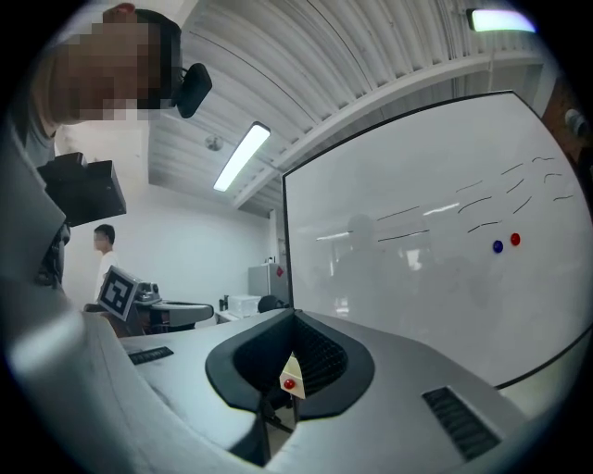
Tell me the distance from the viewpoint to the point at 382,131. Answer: 39.3 cm
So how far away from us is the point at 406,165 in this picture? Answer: 33.4 cm
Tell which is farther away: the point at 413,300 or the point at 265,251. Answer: the point at 265,251
